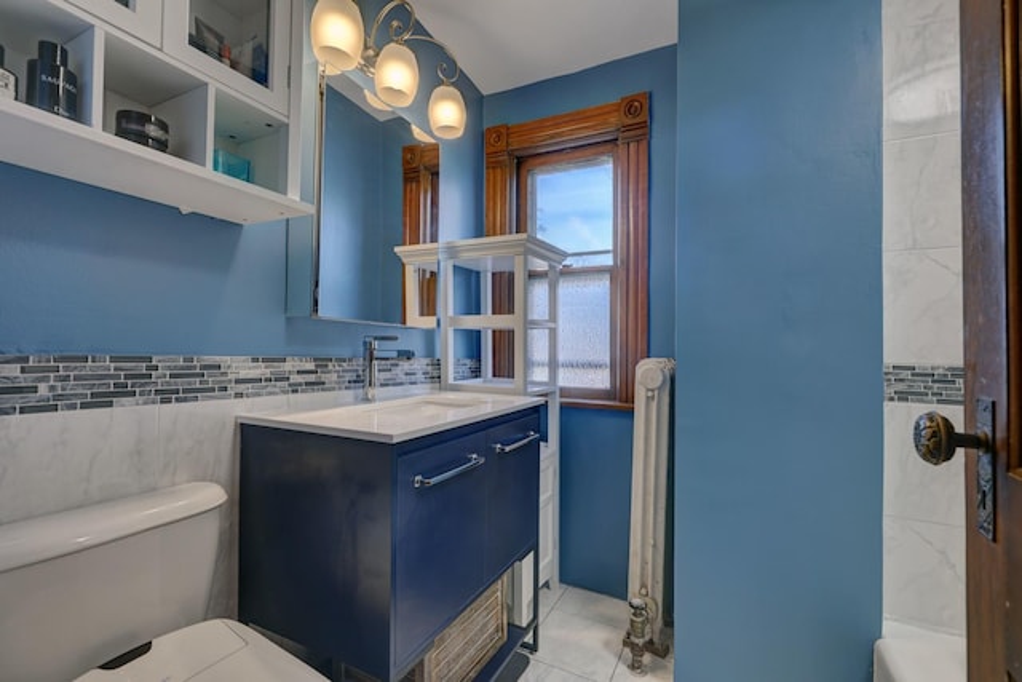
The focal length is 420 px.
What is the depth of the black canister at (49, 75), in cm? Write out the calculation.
Endpoints: (53, 41), (53, 113)
Real size ≈ 12.0 cm
Size in pixels = 113 − 41 = 72 px
Distance = focal length × real size / size in pixels = 420 × 12.0 / 72 = 70.0 cm
